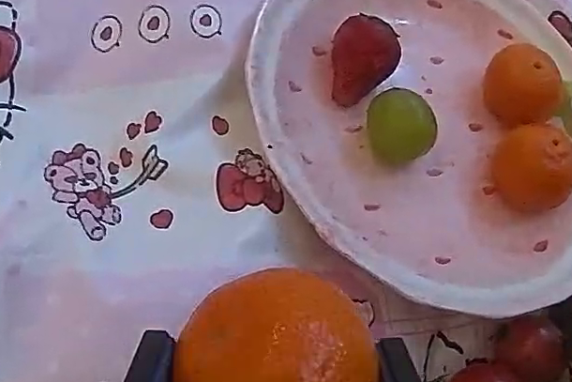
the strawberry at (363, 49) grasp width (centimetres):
3
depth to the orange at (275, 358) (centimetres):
10
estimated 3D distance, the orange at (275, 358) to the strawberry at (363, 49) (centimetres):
19
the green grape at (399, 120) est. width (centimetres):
3
